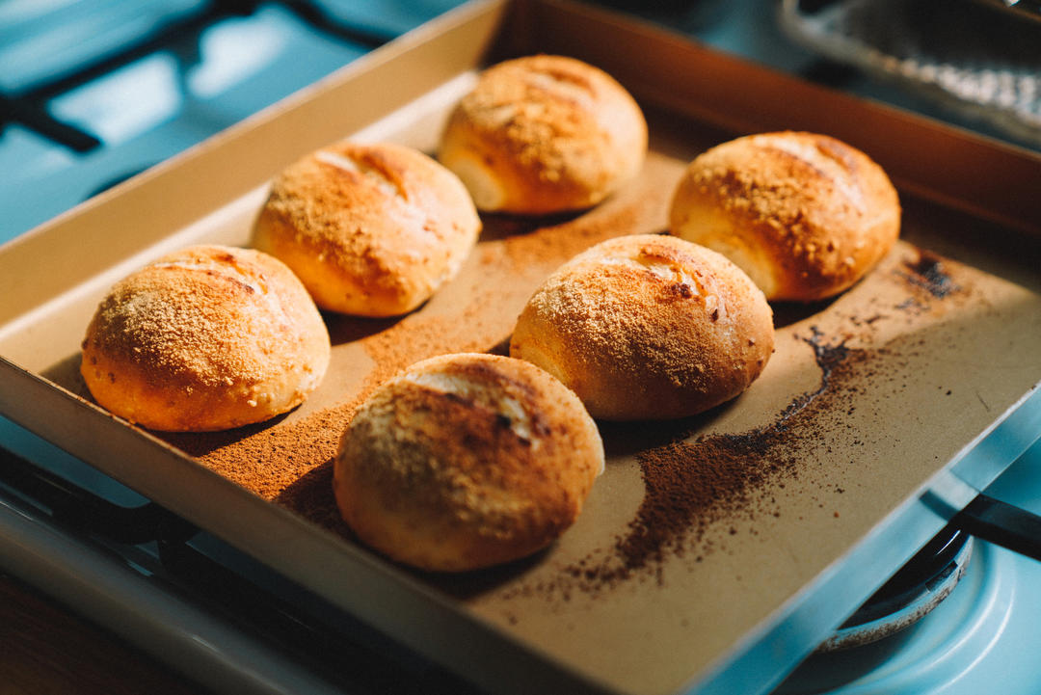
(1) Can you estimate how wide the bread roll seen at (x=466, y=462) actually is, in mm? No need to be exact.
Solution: That'd be about 82 millimetres.
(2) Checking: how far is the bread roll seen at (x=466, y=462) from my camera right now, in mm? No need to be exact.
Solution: The depth is 421 millimetres.
